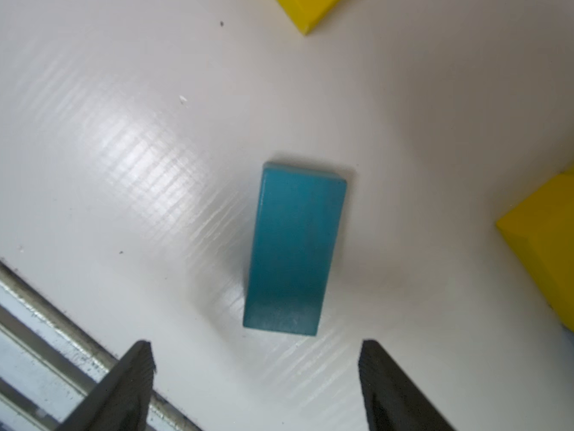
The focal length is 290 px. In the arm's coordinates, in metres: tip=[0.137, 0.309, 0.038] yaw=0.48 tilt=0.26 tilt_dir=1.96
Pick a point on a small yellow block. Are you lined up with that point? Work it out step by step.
Small yellow block: pixel (565, 232)
Spot straight below the gripper: (250, 321)
Offset right in the picture ≈ 0.112 m
Offset up in the picture ≈ 0.039 m
Picture right, in the arm's axes = (cos(yaw), sin(yaw)) = (cos(0.48), sin(0.48)) = (0.887, 0.462)
Picture up, in the arm's axes = (-sin(yaw), cos(yaw)) = (-0.462, 0.887)
Move = offset right × picture right + offset up × picture up = 0.112 × (0.887, 0.462) + 0.039 × (-0.462, 0.887) = (0.081, 0.086) m
New position = tip + move = (0.137, 0.309) + (0.081, 0.086) = (0.218, 0.395) m
Distance to move = √(0.081² + 0.086²) = 0.118 m
Lined up (within 0.02 m)? 0.118 ≥ 0.02, so no
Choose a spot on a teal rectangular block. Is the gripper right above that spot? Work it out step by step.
Teal rectangular block: pixel (302, 195)
Spot straight below the gripper: (250, 321)
Offset right in the picture ≈ 0.019 m
Offset up in the picture ≈ 0.049 m
Picture right, in the arm's axes = (cos(yaw), sin(yaw)) = (cos(0.48), sin(0.48)) = (0.887, 0.462)
Picture up, in the arm's axes = (-sin(yaw), cos(yaw)) = (-0.462, 0.887)
Move = offset right × picture right + offset up × picture up = 0.019 × (0.887, 0.462) + 0.049 × (-0.462, 0.887) = (-0.006, 0.052) m
New position = tip + move = (0.137, 0.309) + (-0.006, 0.052) = (0.131, 0.361) m
Distance to move = √((-0.006)² + 0.052²) = 0.052 m
Lined up (within 0.02 m)? 0.052 ≥ 0.02, so no
